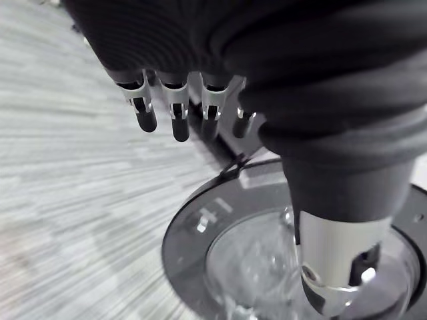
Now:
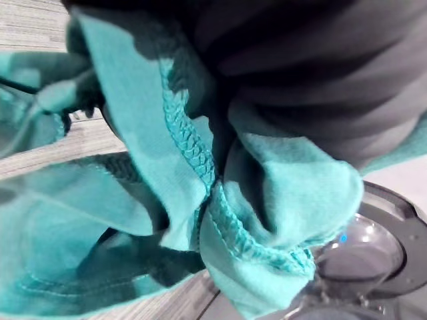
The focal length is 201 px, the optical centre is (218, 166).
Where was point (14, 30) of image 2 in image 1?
out of view
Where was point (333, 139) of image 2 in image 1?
moved
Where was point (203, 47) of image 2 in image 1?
moved
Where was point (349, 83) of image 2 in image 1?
moved
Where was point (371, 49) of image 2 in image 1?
moved
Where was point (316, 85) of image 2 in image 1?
moved
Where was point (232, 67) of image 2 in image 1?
moved
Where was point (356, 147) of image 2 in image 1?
moved
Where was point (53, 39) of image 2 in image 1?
out of view
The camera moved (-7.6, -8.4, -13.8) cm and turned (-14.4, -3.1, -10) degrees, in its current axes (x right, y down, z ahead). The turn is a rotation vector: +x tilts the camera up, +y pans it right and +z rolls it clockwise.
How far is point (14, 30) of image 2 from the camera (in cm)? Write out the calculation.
Same point in image 1: out of view, so can't triangulate
Depth ~ 53.5 cm
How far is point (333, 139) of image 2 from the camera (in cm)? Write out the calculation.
Same point in image 1: it moved, so can't triangulate
Depth ~ 6.5 cm
